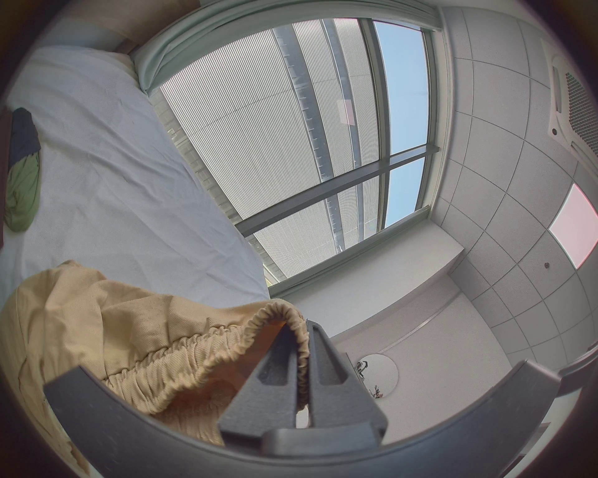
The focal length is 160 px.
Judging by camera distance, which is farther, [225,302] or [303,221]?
[303,221]

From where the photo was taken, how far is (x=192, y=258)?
0.580 metres

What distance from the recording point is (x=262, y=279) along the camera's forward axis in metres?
1.383

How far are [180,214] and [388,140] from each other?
1.822m

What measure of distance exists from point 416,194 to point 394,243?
875 millimetres

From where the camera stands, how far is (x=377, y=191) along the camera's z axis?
1751 millimetres

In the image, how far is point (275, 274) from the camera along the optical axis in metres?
2.018

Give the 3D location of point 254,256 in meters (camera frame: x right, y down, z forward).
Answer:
(-0.411, 0.161, 1.451)

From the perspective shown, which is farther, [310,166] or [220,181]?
[310,166]

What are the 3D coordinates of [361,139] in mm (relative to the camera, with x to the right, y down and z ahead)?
(596, -946, 1325)

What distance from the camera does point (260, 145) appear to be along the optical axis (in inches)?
42.67

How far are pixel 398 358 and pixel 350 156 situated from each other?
266.9cm

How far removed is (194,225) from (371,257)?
82.69 inches

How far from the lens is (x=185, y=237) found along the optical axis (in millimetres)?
589

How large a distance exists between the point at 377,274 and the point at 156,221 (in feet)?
7.255

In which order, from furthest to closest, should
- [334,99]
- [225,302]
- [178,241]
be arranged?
[334,99] → [225,302] → [178,241]

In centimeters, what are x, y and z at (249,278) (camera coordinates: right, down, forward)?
(-35.0, 27.5, 110.2)

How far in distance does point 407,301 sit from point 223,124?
2863 millimetres

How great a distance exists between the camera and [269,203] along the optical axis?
1.480m

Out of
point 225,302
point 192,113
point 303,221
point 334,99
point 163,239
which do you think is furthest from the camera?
point 303,221

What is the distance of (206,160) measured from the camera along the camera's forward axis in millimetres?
997

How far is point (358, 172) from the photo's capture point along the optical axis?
1494 millimetres

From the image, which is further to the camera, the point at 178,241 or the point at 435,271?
the point at 435,271
